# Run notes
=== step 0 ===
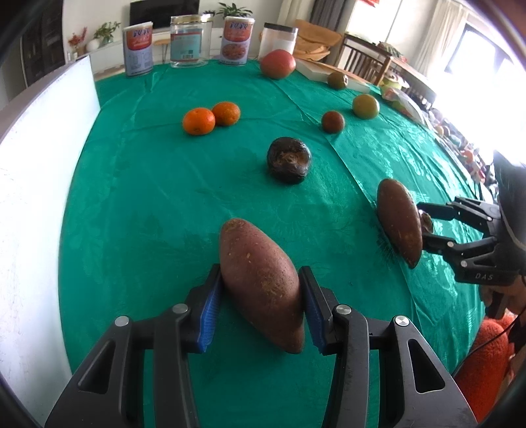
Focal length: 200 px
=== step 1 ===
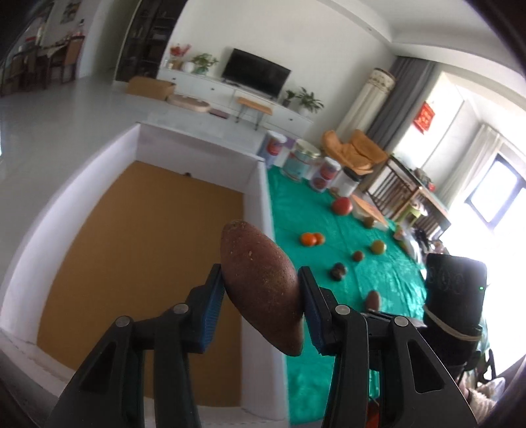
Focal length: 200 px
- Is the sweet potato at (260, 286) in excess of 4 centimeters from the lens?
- yes
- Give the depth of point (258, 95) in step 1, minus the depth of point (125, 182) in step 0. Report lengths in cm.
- 236.7 centimeters
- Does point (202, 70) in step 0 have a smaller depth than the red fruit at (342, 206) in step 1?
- yes
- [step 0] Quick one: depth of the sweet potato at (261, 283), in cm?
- about 9.3 centimeters
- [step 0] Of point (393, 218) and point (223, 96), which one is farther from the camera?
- point (223, 96)
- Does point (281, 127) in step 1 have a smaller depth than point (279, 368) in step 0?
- no
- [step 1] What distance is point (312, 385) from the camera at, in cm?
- about 23.3 centimeters
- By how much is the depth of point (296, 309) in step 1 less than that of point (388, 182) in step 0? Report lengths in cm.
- 7.0 centimeters
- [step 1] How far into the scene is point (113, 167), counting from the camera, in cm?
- about 30.6 centimeters
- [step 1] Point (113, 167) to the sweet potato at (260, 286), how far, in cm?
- about 37.4 centimeters
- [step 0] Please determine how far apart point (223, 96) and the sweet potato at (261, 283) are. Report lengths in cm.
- about 26.8 centimeters
